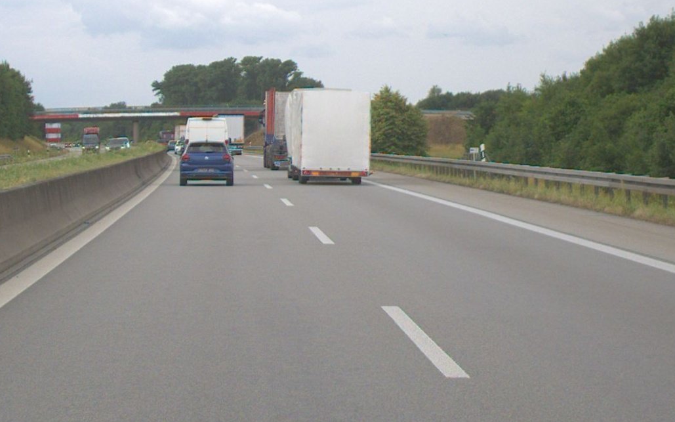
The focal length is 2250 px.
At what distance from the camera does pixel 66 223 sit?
3233 centimetres

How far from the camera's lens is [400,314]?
1915 centimetres

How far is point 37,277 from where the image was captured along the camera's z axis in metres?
23.7

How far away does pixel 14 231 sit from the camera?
25964mm

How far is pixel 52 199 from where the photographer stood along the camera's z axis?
31.4 meters

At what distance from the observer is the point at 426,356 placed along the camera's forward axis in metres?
15.5
